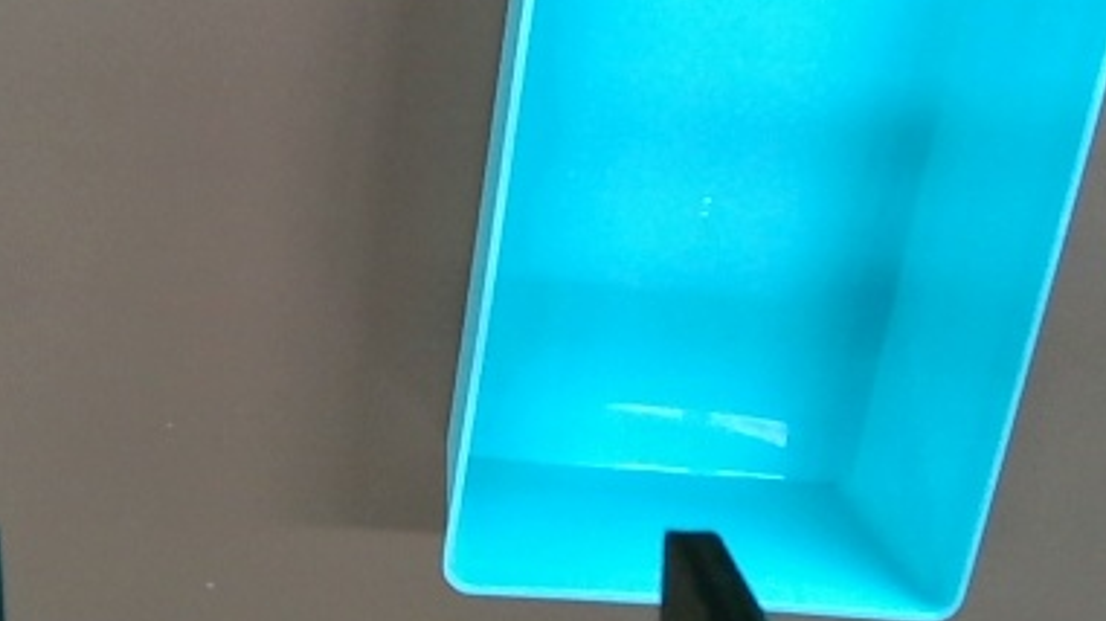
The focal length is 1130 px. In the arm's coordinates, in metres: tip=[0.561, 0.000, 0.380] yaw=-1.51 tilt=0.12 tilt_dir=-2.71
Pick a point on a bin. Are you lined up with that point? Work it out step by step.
Bin: at (730, 143)
Where the gripper would land: (350, 96)
Offset right in the picture ~ 0.184 m
Offset up in the picture ~ -0.027 m
Picture right, in the arm's axes = (cos(yaw), sin(yaw)) = (cos(-1.51), sin(-1.51)) = (0.061, -0.998)
Picture up, in the arm's axes = (-sin(yaw), cos(yaw)) = (0.998, 0.061)
Move = offset right * picture right + offset up * picture up = 0.184 * (0.061, -0.998) + (-0.027) * (0.998, 0.061) = (-0.016, -0.185) m
New position = tip + move = (0.561, 0.000) + (-0.016, -0.185) = (0.545, -0.185) m
Length of the move = sqrt((-0.016)**2 + (-0.185)**2) = 0.186 m
Lined up (within 0.02 m)? 0.186 >= 0.02, so no
